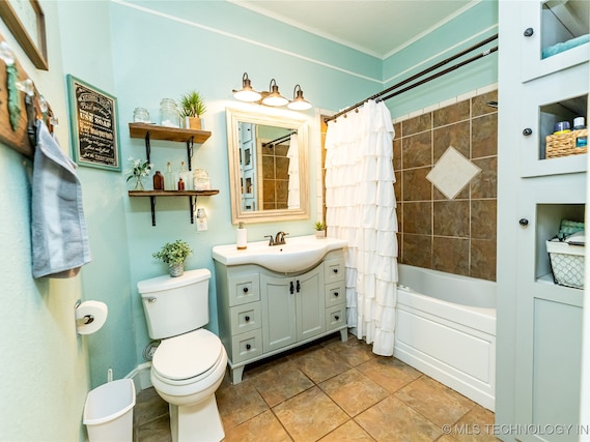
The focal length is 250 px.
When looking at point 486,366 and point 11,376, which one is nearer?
point 11,376

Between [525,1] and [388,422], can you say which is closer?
[525,1]

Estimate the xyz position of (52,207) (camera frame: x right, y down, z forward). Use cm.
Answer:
(-69, -4, 73)

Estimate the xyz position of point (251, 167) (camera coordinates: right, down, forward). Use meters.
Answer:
(-0.38, -0.47, 2.21)

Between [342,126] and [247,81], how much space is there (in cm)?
91

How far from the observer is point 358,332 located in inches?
90.1

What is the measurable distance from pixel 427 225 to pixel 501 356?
4.81ft

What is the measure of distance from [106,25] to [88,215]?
4.12 ft

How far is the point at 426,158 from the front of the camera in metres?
2.50

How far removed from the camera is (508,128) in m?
1.21

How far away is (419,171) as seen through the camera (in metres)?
2.58

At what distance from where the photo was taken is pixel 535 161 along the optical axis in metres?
1.12

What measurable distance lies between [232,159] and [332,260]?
1.20 metres

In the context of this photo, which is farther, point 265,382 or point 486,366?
point 265,382

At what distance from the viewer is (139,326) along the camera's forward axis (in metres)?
1.83

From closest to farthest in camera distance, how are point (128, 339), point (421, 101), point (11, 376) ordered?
point (11, 376) → point (128, 339) → point (421, 101)

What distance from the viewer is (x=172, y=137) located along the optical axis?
1.82 meters

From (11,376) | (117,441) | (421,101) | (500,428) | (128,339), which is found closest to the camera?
(11,376)

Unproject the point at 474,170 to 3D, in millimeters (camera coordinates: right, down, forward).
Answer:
(1560, -440, 2171)

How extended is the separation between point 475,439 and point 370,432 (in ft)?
1.78

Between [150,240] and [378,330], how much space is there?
1.88 m

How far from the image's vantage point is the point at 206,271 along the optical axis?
1.86 metres

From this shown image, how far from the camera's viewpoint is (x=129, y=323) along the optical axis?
5.77 ft
